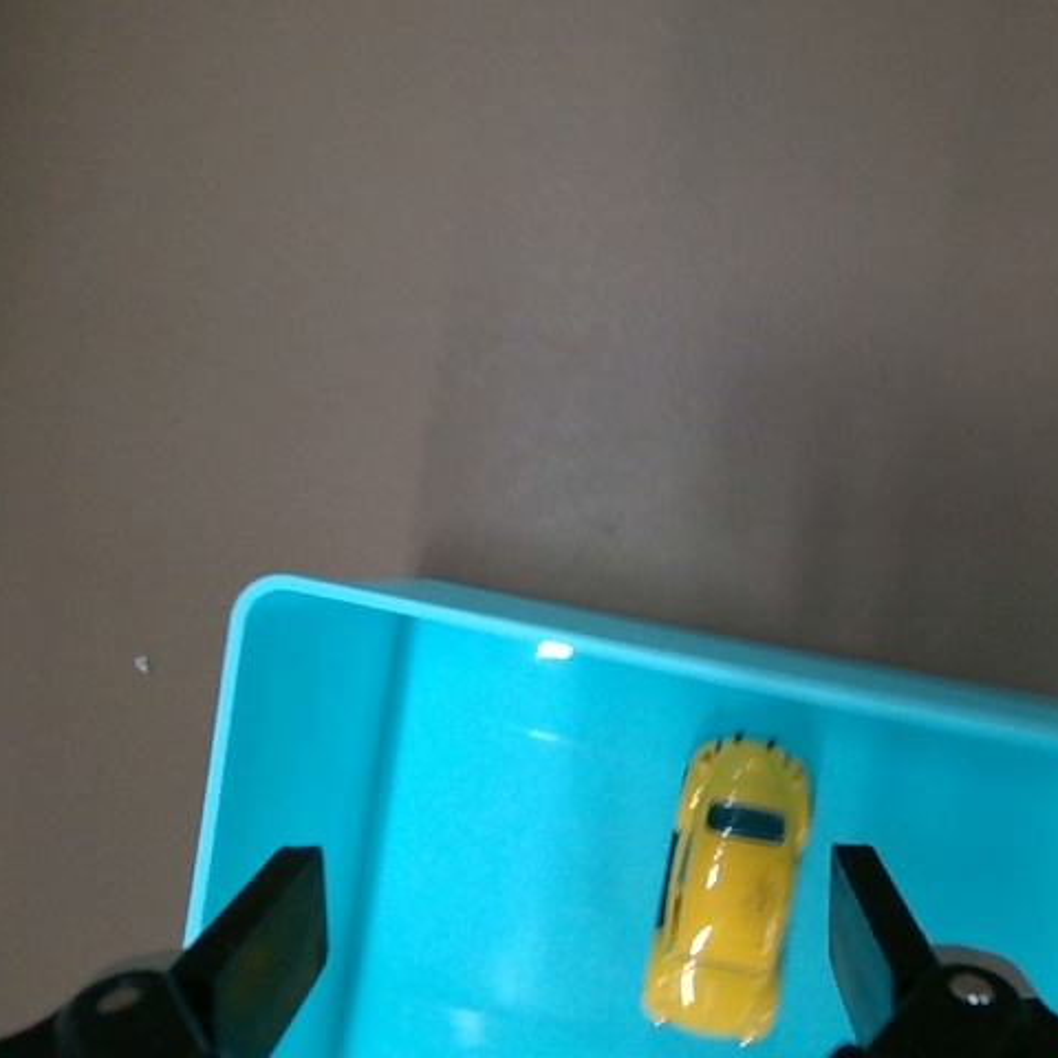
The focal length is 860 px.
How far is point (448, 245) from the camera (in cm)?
30.2
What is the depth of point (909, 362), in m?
0.288
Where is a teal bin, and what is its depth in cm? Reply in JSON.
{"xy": [477, 750], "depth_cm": 30.2}
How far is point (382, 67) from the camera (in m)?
0.302
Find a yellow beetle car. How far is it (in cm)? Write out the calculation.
Pixel: (746, 799)
Edges: (666, 874), (792, 897)
Apparent size = √((792 - 666)² + (897 - 874)²) = 128 px
Real size ≈ 3.9 cm
Distance from the camera = focal length · real size / apparent size = 860 · 3.9 / 128 = 26.2 cm
